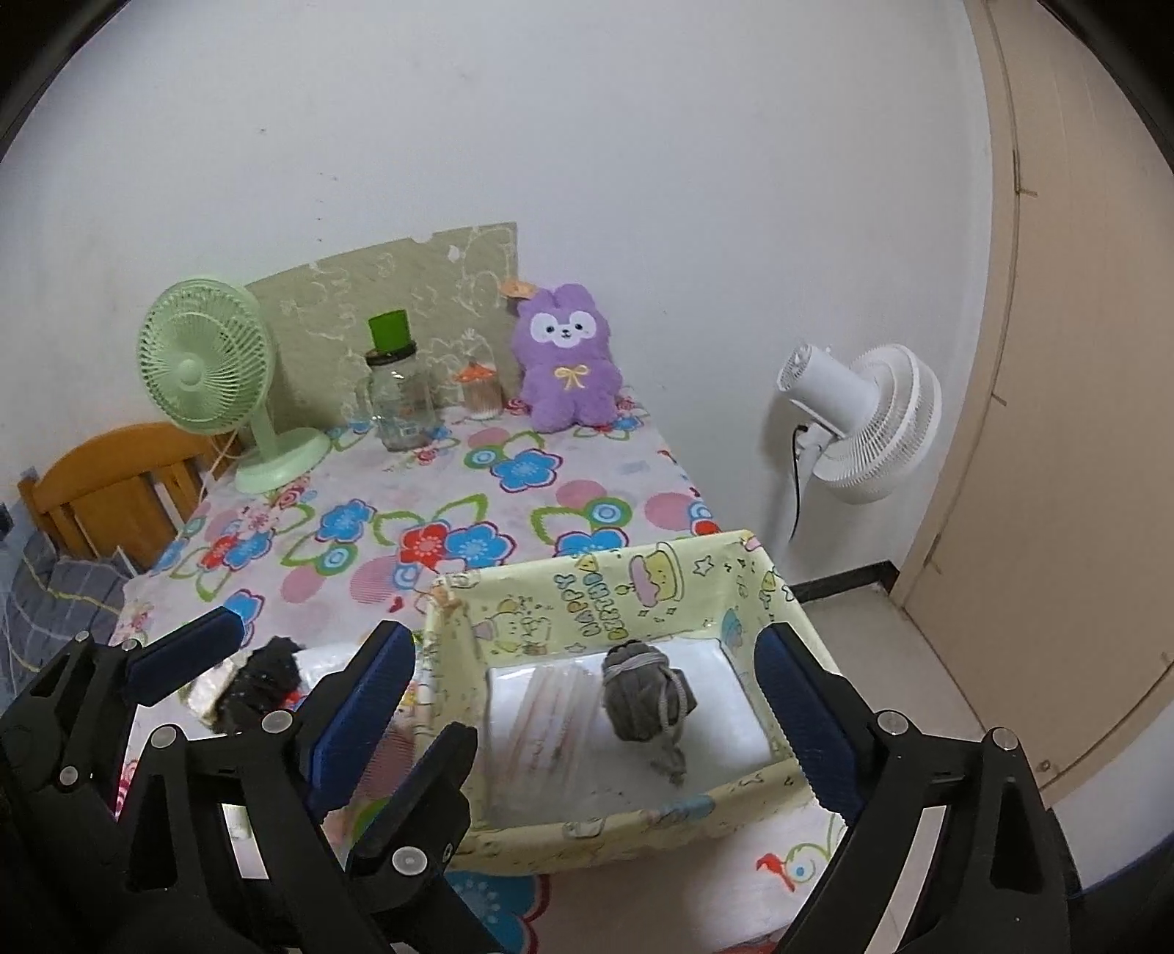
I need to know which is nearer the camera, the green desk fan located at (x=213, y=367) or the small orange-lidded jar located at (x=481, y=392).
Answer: the green desk fan
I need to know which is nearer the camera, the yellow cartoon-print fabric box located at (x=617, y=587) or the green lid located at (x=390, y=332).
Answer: the yellow cartoon-print fabric box
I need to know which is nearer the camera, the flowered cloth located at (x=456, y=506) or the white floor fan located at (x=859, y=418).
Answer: the flowered cloth
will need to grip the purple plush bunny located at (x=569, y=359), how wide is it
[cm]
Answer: 12.8 centimetres
